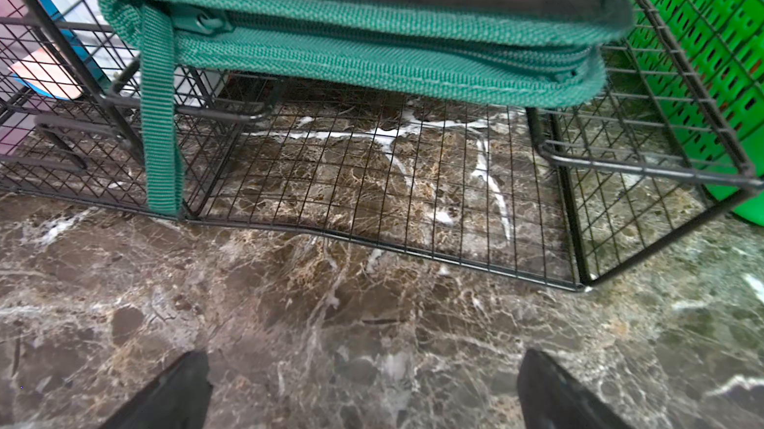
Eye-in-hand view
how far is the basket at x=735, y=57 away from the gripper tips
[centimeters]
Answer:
22.9 cm
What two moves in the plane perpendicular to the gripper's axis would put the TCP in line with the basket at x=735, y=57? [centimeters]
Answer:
18.9 cm to the right and 6.6 cm up
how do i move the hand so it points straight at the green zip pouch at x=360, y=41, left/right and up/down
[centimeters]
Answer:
0.0 cm to the left and 7.7 cm up
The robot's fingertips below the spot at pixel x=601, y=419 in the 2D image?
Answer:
no
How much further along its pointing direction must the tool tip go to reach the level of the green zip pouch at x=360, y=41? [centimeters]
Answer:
6.2 cm
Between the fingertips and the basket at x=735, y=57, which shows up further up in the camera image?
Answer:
the basket at x=735, y=57
